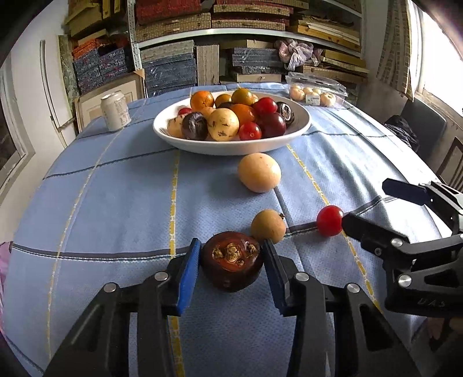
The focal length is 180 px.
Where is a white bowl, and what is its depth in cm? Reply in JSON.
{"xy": [216, 148], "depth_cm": 18.8}
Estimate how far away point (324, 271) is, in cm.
12.3
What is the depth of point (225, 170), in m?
0.21
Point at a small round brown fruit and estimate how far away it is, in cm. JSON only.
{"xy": [230, 258], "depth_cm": 10.7}
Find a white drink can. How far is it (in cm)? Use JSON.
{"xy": [115, 109], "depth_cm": 29.7}
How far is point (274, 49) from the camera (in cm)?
95.9
